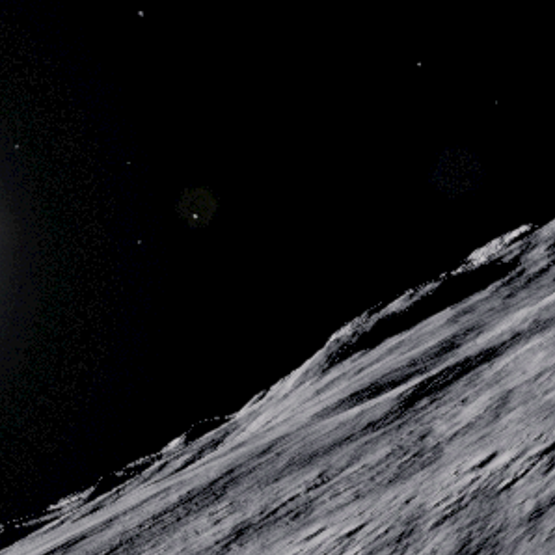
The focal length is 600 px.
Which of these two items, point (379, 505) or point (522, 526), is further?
point (379, 505)

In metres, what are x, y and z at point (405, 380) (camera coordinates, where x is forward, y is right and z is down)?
(76.13, 16.17, 12.41)

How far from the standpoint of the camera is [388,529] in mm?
21855

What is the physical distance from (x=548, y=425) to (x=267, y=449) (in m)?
39.2

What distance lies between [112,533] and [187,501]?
7813 millimetres

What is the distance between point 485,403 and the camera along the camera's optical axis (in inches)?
1277

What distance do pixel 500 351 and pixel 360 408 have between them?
1377 cm

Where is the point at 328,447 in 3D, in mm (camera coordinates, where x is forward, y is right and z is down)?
(44910, 3866, 11895)

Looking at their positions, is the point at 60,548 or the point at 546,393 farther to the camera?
the point at 60,548

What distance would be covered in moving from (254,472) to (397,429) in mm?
15685

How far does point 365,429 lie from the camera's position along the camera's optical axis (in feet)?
147

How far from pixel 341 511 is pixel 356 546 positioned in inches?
223

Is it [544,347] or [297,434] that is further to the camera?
[297,434]

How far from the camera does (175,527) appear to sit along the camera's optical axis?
4481 cm

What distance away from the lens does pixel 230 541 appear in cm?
3345

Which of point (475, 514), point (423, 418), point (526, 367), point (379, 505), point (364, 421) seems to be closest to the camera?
point (475, 514)

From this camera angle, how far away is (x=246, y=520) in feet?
118

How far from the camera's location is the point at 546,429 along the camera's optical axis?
2293cm

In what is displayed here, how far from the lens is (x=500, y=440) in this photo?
24795mm

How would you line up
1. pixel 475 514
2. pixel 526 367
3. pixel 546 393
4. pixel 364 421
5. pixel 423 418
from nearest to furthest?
pixel 475 514, pixel 546 393, pixel 526 367, pixel 423 418, pixel 364 421

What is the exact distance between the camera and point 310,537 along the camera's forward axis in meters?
26.3

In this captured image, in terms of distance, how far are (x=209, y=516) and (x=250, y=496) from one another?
10.1ft

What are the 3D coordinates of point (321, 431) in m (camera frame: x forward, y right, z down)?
(53.36, 3.97, 12.76)
